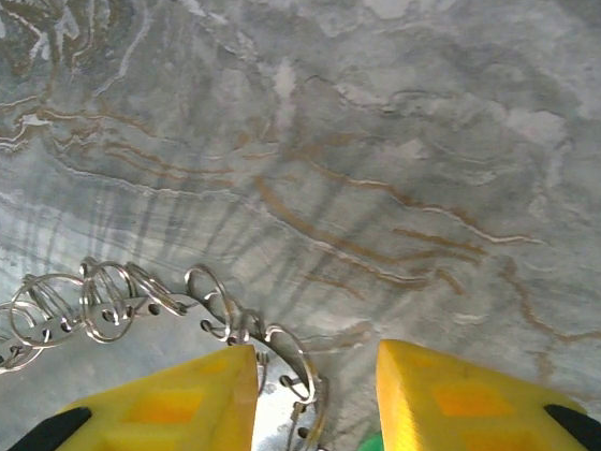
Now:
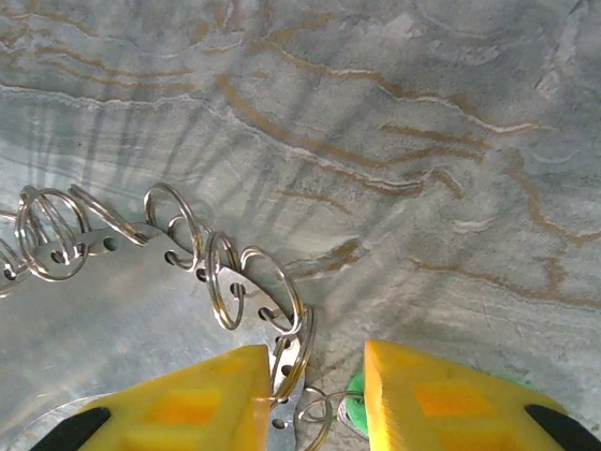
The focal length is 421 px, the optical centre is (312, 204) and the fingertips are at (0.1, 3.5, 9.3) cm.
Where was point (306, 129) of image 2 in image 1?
[328, 226]
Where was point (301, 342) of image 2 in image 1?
[316, 409]
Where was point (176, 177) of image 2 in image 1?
[214, 257]
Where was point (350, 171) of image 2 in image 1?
[364, 264]
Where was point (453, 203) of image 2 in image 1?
[454, 298]
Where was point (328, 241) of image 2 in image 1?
[344, 321]
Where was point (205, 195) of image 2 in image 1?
[238, 274]
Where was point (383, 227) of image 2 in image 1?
[392, 313]
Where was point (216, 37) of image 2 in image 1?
[255, 145]
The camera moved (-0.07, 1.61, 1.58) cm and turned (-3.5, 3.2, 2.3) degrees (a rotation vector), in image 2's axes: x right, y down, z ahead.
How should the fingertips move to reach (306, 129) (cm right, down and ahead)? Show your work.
Match in image 1: (328, 226)
Lens distortion: small
Without the rotation = (328, 226) rotated by (3.5, -3.2, -2.3) degrees = (305, 200)
Shift in y = 200 - 129 = 71 px
Pixels from centre = 200 - 204 = -4 px
Depth = (focal length · move down - pixels from centre · move ahead) / shift = (421 · 1.61 - (-4) · 1.58) / 71 = (677.81 - (-6.32)) / 71 = 684.13 / 71 = 9.6 cm
Right of the camera = (x - centre x) · depth / focal length = (306 - 312) · 9.6 / 421 = -0.1 cm
Down from the camera = (y - centre y) · depth / focal length = (129 - 204) · 9.6 / 421 = -1.7 cm
Offset = (right, down, depth) - fingertips = (-0.1, -1.7, 9.6) - (0.1, 3.5, 9.3) = (-0.2, -5.2, 0.3) cm
If I closed now, would that point be between the fingertips? no
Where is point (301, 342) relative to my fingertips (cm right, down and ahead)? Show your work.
Match in image 1: (316, 409)
Lens distortion: small
Without the rotation = (316, 409) rotated by (3.5, -3.2, -2.3) degrees = (300, 378)
Shift in y = 378 - 342 = 36 px
Pixels from centre = 378 - 204 = 174 px
Depth = (focal length · move down - pixels from centre · move ahead) / shift = (421 · 1.61 - 174 · 1.58) / 36 = (677.81 - 274.92) / 36 = 402.89 / 36 = 11.2 cm
Right of the camera = (x - centre x) · depth / focal length = (301 - 312) · 11.2 / 421 = -0.3 cm
Down from the camera = (y - centre y) · depth / focal length = (342 - 204) · 11.2 / 421 = 3.7 cm
Offset = (right, down, depth) - fingertips = (-0.3, 3.7, 11.2) - (0.1, 3.5, 9.3) = (-0.4, 0.2, 1.9) cm
If I closed now, would that point be between the fingertips? no
